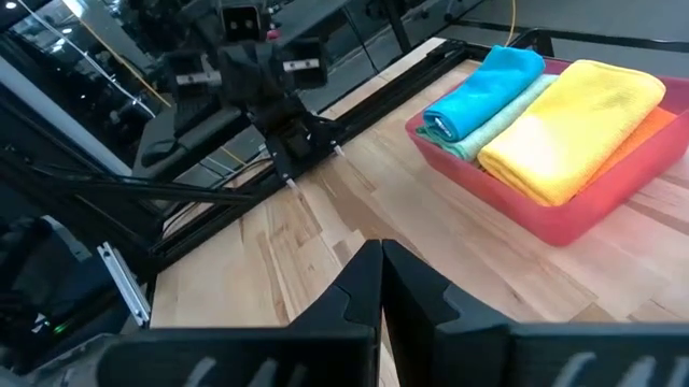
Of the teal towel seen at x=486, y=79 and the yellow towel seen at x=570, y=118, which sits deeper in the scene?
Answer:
The teal towel.
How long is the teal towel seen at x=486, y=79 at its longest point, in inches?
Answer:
6.2 inches.
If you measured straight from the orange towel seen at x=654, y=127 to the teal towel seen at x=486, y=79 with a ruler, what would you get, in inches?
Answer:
7.4 inches.
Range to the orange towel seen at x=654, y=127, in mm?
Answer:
327 millimetres.
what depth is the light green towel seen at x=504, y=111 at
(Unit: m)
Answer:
0.417 metres.
